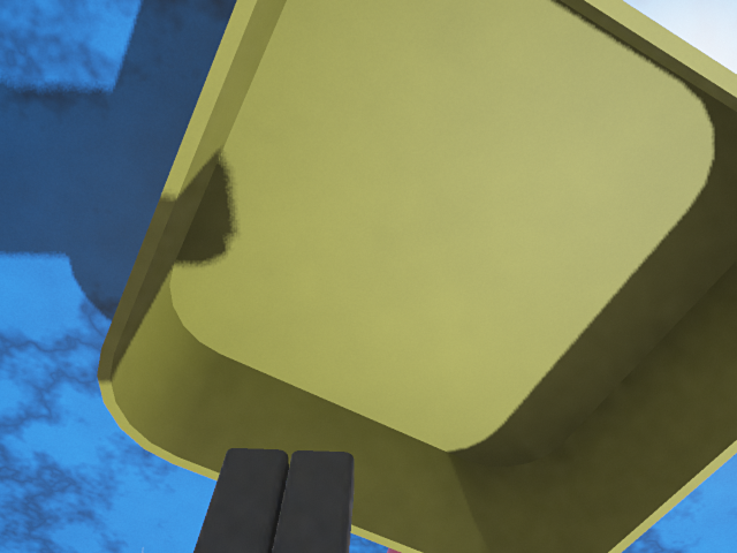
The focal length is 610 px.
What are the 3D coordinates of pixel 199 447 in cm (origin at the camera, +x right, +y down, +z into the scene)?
(-5.1, 5.1, 18.4)

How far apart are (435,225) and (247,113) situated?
0.218 feet

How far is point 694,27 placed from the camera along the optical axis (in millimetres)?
166

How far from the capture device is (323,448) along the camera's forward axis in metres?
0.209

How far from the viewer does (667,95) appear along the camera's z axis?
17.2 cm

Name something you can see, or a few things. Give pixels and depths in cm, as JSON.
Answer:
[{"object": "bin", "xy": [448, 267], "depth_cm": 20.1}]

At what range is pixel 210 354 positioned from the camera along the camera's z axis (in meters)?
0.218

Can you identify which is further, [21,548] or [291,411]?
[21,548]

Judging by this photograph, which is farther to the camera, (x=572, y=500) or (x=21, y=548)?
(x=21, y=548)

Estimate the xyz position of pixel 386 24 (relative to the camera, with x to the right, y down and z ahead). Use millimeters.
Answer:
(5, -68, 166)

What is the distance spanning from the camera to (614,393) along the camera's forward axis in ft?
0.727

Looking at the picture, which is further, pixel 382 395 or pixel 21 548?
pixel 21 548

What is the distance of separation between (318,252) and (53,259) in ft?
0.299

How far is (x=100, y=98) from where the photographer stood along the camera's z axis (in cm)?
18.1

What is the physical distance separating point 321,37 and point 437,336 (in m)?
0.105

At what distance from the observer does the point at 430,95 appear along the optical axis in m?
0.174

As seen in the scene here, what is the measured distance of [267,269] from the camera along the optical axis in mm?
204

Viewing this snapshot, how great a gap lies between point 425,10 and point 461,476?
0.536 ft
